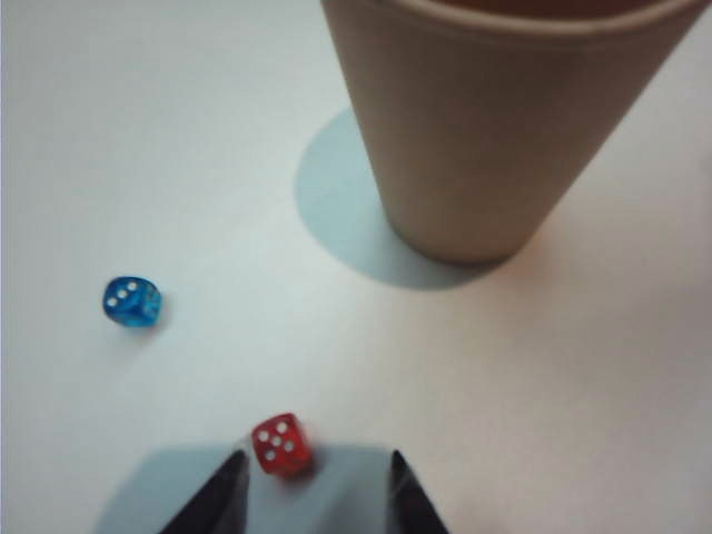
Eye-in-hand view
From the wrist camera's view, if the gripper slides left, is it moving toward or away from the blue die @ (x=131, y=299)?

Toward.

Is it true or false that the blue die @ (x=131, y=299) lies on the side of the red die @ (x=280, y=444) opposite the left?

False.

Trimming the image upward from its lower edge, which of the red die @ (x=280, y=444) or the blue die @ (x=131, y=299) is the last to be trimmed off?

The blue die.

